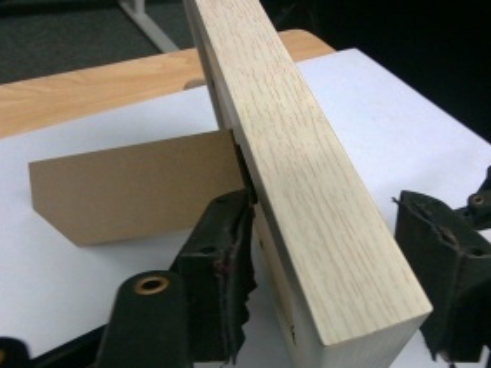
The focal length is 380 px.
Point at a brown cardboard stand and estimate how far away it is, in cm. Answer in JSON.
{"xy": [129, 187], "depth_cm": 23.7}
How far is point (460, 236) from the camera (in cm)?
8.1
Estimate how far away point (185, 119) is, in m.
0.372
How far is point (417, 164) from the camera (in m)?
0.415
